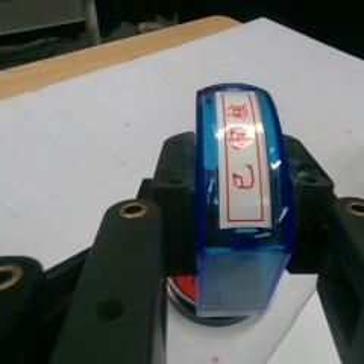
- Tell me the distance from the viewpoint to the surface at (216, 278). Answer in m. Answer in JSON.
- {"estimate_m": 0.092}
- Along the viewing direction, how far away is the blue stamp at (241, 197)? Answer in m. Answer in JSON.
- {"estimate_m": 0.085}
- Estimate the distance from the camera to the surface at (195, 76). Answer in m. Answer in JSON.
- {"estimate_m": 0.399}
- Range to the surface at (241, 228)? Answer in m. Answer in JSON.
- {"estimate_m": 0.083}
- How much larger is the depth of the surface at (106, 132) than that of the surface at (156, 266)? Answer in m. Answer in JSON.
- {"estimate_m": 0.253}
